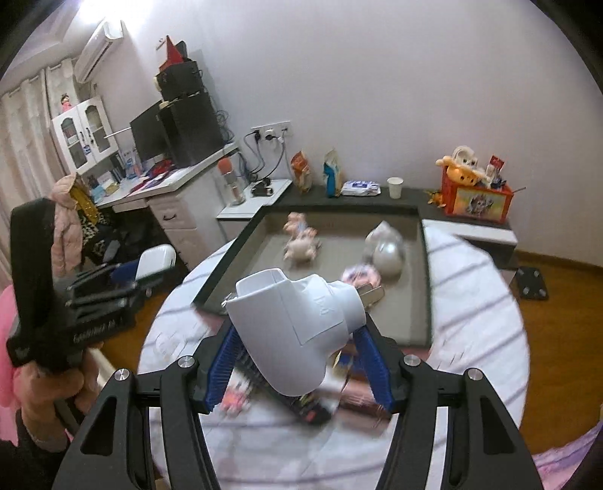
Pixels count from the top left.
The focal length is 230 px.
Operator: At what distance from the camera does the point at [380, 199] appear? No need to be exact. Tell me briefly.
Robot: About 104cm.
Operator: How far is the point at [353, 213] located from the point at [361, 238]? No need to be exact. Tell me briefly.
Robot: Straight line: 4cm.
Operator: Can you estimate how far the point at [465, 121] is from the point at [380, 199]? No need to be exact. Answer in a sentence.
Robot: I'd say 61cm.
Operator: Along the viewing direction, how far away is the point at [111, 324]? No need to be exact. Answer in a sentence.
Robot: The camera is 11cm from the point at [111, 324].
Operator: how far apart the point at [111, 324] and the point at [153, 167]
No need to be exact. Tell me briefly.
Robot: Roughly 167cm.
